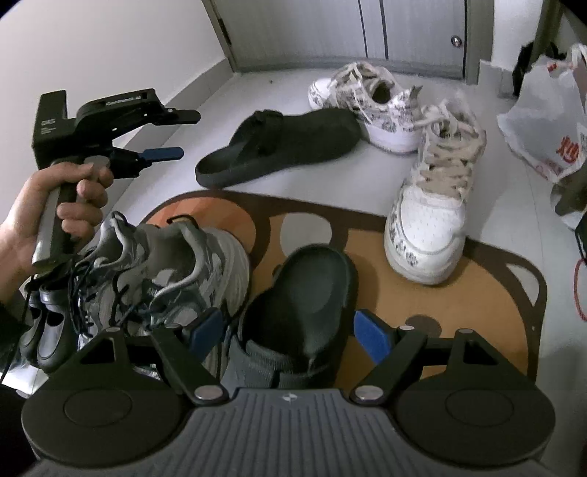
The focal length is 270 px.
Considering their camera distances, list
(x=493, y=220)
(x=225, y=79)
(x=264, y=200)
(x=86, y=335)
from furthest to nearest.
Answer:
1. (x=225, y=79)
2. (x=264, y=200)
3. (x=493, y=220)
4. (x=86, y=335)

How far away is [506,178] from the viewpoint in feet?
1.11

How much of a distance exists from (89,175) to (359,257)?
0.32 meters

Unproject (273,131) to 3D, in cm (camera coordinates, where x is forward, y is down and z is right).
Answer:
(38.2, -17.5, -2.7)

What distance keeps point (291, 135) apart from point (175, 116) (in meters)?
0.20

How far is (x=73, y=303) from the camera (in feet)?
0.86

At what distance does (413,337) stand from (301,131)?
0.38 meters

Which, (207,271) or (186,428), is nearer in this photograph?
(186,428)

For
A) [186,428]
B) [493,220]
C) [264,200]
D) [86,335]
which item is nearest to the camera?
[186,428]

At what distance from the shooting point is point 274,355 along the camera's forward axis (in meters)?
0.19

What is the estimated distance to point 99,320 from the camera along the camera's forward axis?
26.3cm

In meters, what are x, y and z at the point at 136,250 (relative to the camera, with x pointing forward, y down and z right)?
(0.316, 0.003, -0.202)

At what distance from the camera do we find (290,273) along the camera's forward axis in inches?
11.85

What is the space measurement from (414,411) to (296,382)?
0.15 meters

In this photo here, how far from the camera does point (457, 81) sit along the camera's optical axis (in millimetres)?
513

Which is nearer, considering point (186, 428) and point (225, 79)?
point (186, 428)

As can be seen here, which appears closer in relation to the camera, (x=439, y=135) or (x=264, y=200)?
(x=439, y=135)

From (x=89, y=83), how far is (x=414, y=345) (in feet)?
2.27

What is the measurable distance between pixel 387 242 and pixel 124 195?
57.6 centimetres

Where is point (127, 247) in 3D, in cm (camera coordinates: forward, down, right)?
(30.4, -0.2, -21.0)

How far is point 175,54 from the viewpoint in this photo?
0.56 meters

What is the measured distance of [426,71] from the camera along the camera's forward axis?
53.3 centimetres

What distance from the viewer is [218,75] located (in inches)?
28.41
